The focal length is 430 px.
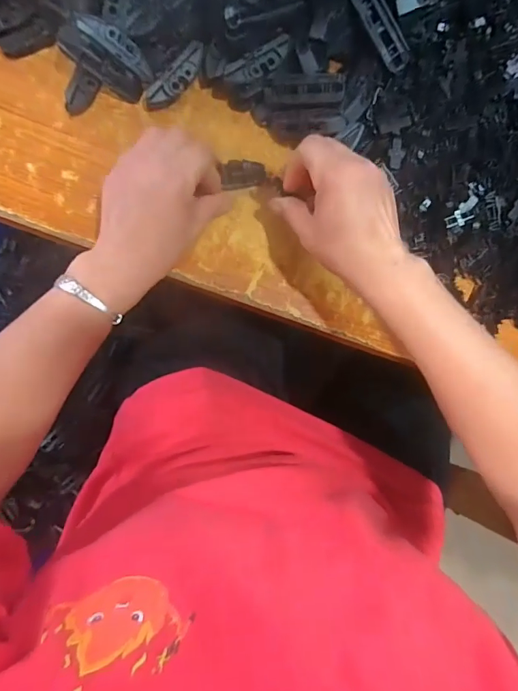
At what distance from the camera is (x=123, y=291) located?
331 mm

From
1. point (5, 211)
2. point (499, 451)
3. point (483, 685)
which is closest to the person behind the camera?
point (483, 685)

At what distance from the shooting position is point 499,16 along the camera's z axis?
396 mm

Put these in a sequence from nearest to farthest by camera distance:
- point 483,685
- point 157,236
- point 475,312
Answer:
1. point 483,685
2. point 157,236
3. point 475,312

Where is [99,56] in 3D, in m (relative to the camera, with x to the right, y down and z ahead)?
(-0.133, -0.242, 0.361)

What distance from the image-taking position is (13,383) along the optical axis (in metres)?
0.294

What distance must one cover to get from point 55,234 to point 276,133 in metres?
0.220

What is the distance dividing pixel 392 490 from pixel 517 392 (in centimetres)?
24.0

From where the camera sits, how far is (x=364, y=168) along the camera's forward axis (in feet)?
1.004

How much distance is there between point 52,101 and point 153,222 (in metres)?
0.177

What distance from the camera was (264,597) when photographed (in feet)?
0.734

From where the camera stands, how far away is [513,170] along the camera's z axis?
37.5cm

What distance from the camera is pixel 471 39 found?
0.381 meters

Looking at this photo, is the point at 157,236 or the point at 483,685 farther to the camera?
the point at 157,236

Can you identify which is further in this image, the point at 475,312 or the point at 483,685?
the point at 475,312

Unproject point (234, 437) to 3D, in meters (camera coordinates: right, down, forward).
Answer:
(-0.024, 0.091, 0.422)

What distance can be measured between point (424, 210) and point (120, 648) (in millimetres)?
392

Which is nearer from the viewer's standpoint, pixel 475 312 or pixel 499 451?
pixel 499 451

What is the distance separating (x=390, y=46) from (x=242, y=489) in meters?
0.390

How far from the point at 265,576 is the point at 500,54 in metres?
0.461

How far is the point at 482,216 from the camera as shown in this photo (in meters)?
0.387

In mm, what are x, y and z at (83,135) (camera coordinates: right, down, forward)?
(-157, -188, 386)

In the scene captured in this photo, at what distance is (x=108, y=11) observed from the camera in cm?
36.7
